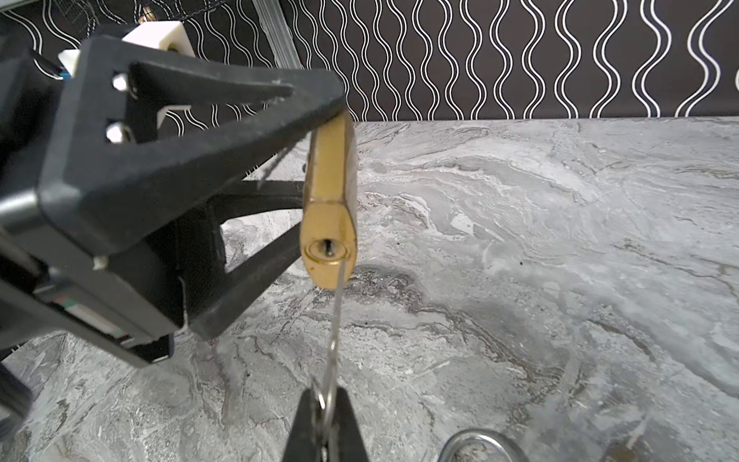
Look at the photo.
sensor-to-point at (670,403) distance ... 9 inches
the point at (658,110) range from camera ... 18 inches
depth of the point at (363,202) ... 19 inches
